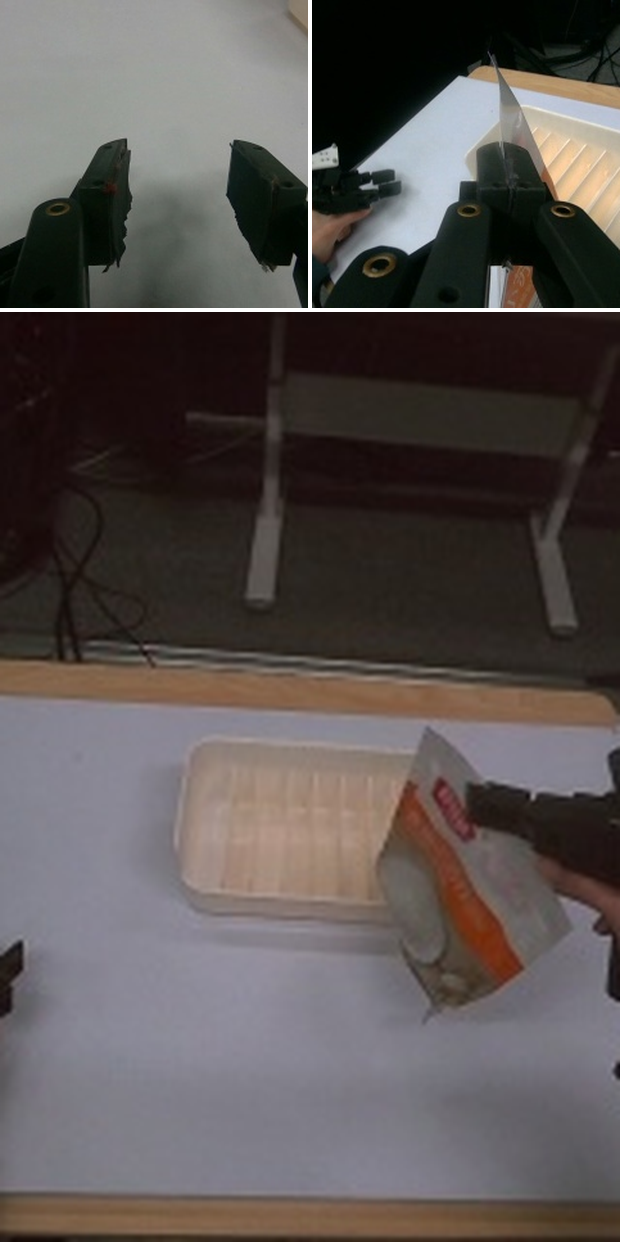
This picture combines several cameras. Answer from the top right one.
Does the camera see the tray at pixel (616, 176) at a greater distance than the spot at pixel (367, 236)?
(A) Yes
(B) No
B
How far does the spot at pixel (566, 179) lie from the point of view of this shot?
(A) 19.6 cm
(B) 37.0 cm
B
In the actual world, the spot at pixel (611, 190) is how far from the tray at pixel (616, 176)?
2.0 cm.
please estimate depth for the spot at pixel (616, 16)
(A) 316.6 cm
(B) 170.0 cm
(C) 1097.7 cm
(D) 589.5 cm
B
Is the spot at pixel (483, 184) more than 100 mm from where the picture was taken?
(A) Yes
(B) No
B
